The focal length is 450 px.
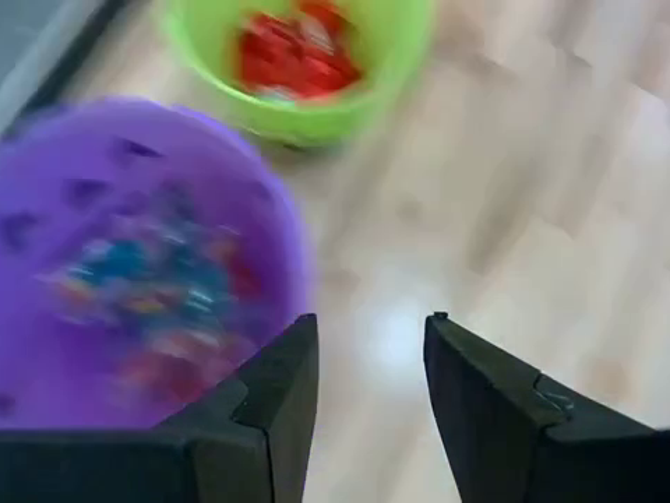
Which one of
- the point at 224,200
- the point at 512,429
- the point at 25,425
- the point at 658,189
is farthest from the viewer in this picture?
the point at 658,189

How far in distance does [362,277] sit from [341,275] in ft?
0.052

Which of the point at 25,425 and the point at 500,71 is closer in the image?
the point at 25,425

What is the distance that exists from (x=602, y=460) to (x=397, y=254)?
11.99 inches

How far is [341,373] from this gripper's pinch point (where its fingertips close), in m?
0.230

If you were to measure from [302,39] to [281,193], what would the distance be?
16.1 cm

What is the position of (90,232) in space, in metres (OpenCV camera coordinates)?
(-0.161, -0.012, 0.294)

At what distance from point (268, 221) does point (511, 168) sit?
223mm

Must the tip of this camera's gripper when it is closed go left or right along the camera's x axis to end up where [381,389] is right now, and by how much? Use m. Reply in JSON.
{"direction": "right", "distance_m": 0.025}

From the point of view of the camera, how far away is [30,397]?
227mm

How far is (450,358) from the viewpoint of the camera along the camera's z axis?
0.087m

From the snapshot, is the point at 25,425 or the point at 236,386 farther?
the point at 25,425

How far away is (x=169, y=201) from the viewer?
30.3 centimetres

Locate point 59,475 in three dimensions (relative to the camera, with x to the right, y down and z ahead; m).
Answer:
(-0.022, 0.018, 0.036)

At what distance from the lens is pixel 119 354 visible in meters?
0.306

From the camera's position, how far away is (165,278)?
1.035 ft

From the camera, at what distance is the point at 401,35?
0.953 ft

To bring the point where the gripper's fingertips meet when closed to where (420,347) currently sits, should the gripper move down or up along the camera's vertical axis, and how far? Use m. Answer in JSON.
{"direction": "down", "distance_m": 0.051}

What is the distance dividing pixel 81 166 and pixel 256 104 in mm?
103

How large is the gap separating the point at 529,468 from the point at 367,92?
220mm

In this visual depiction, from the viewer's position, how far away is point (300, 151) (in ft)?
1.178

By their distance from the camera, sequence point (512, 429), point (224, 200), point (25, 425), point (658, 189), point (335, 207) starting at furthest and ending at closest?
point (658, 189) > point (335, 207) > point (224, 200) > point (25, 425) > point (512, 429)

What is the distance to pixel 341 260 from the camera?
345mm

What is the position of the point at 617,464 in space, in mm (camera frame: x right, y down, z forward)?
(28, 21, 44)

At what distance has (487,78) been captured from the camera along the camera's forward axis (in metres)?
0.385

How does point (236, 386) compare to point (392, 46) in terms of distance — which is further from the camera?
point (392, 46)

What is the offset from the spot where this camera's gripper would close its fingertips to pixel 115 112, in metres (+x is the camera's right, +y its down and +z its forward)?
(-0.118, -0.089, 0.112)
